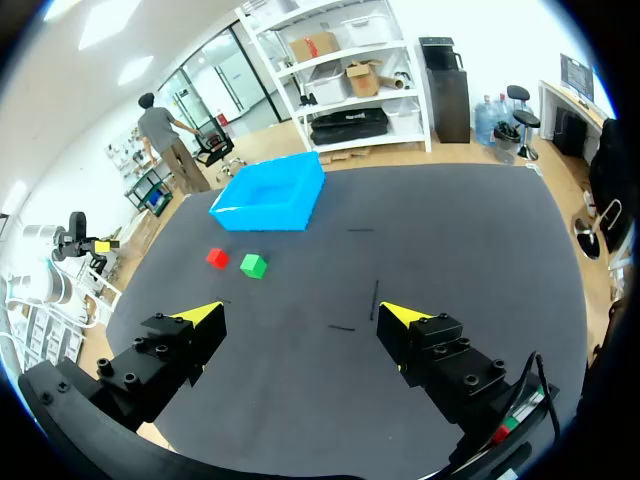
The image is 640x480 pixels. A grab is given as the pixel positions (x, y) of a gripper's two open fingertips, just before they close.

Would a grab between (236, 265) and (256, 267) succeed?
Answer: No

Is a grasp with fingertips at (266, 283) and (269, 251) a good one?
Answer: No

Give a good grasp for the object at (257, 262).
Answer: [[250, 285], [257, 254]]

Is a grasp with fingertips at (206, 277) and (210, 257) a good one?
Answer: No

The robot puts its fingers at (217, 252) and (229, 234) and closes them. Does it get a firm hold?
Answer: No

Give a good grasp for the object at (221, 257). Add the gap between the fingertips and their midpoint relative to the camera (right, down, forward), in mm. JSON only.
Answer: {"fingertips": [[209, 272], [232, 249]], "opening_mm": 72, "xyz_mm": [-185, 59, 418]}

